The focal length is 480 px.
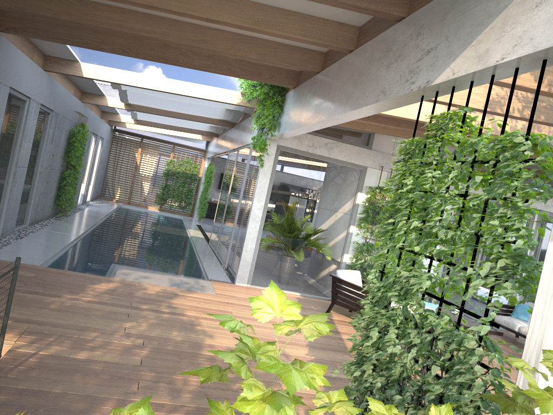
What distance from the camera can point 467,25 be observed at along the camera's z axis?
120 inches

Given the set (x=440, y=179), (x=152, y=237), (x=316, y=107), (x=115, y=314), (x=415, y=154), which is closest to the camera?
(x=440, y=179)

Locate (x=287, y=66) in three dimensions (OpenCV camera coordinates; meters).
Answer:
(0.14, -1.81, 6.15)

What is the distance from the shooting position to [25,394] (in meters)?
3.33

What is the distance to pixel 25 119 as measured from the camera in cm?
829

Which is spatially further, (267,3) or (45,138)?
(45,138)

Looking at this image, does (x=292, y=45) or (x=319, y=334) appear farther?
(x=292, y=45)

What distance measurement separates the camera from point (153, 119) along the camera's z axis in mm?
16437

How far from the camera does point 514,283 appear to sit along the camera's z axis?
2.36 meters

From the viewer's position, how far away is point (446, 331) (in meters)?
2.75

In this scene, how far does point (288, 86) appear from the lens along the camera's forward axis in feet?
24.2

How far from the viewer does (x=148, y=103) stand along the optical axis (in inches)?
486

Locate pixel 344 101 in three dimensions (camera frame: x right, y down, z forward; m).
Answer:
(0.71, -1.11, 5.02)

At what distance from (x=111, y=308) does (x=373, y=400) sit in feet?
15.2

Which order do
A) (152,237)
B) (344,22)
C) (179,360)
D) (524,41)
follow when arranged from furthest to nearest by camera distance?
(152,237)
(344,22)
(179,360)
(524,41)

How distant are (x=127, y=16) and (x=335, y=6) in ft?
9.26

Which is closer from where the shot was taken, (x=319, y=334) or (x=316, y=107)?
(x=319, y=334)

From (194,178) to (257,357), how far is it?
68.1 ft

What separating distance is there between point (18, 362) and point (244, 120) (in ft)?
29.0

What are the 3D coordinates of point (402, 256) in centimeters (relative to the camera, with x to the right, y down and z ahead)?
(89, 35, 336)

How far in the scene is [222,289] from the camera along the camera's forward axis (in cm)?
808

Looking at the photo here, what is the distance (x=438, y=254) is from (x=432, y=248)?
0.05m

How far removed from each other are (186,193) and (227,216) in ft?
34.5
